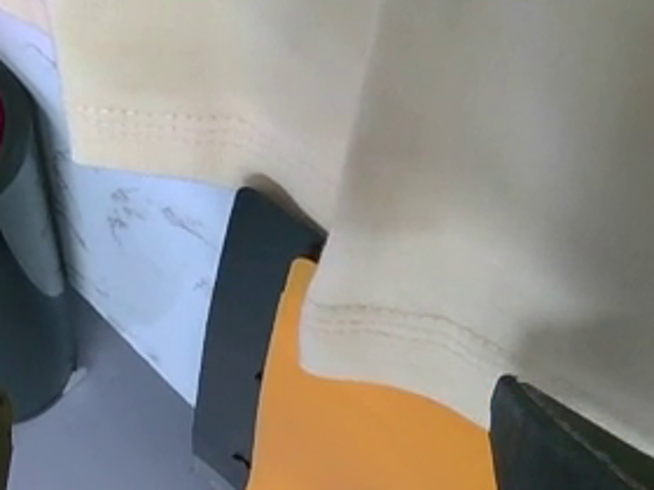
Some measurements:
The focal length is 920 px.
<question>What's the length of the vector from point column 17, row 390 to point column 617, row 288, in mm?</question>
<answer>301 mm.</answer>
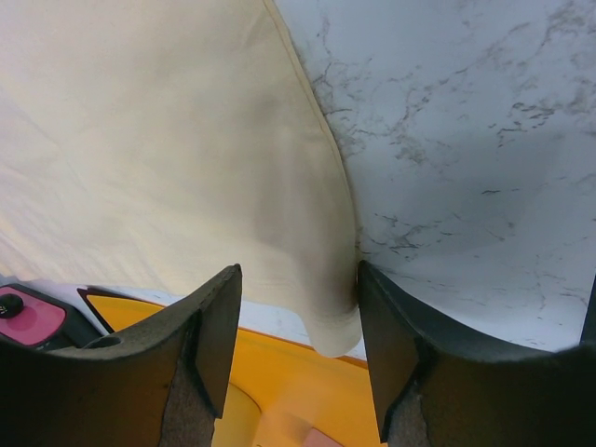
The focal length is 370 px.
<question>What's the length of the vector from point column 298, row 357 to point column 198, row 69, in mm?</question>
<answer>176 mm.</answer>
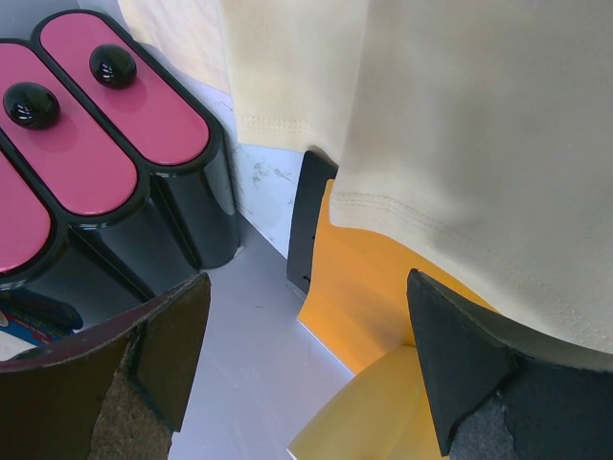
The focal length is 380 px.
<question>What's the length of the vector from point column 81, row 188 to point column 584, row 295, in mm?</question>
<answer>270 mm.</answer>
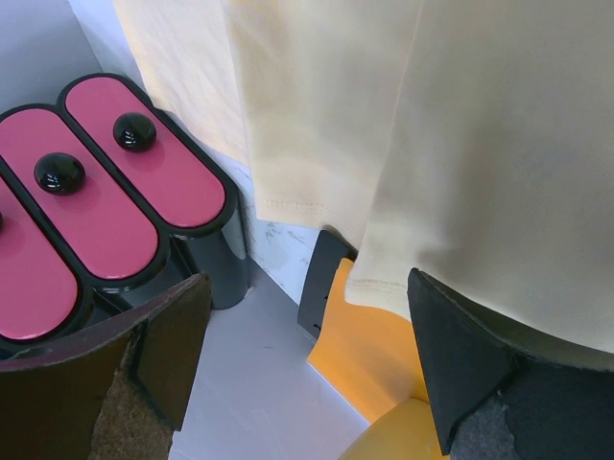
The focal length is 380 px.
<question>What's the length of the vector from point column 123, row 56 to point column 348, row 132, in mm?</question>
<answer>256 mm.</answer>
